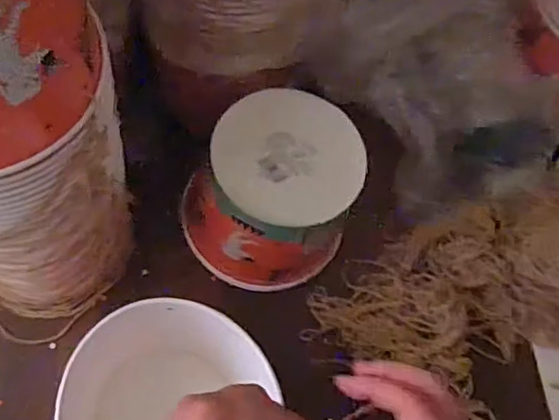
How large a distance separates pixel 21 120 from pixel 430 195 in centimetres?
45.1

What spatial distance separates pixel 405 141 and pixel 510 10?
151mm

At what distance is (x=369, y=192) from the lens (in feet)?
2.01

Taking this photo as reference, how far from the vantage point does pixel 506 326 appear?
609 mm

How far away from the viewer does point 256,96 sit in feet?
1.63

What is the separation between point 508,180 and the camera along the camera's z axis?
2.107 feet

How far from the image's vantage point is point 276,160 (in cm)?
49.1

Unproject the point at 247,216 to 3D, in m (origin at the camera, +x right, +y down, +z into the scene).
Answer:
(-0.030, 0.004, 0.455)

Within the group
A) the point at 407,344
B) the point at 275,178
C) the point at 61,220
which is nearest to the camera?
the point at 61,220

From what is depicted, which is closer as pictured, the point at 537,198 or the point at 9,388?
the point at 9,388

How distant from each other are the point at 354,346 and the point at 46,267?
0.30m

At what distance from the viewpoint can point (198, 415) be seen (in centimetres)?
30.5

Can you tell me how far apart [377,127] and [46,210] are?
14.53 inches

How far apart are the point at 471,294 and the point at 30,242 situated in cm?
43.2

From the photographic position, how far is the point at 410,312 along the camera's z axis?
573 millimetres

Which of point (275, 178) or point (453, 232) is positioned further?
point (453, 232)

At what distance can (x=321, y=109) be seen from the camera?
0.51m

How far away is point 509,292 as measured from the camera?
0.61 meters

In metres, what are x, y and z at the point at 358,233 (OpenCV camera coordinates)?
(0.073, 0.023, 0.610)

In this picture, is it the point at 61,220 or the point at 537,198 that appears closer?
the point at 61,220

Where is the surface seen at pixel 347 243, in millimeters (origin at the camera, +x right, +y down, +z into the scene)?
(62, 34, 609)

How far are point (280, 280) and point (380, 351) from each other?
11.0 centimetres

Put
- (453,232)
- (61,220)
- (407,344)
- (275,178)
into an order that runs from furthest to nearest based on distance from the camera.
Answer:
(453,232)
(407,344)
(275,178)
(61,220)
